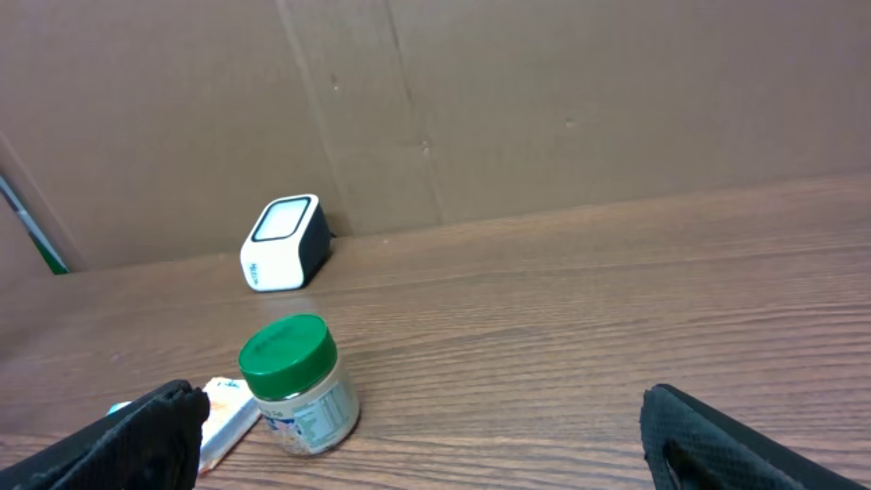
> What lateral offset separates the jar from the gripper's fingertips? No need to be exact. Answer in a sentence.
Relative to the jaws, the side-to-side position of the jar is 9 cm to the left.
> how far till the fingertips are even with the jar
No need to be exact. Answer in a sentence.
Along where the gripper points, the separation between its tips and the jar is 16 cm.
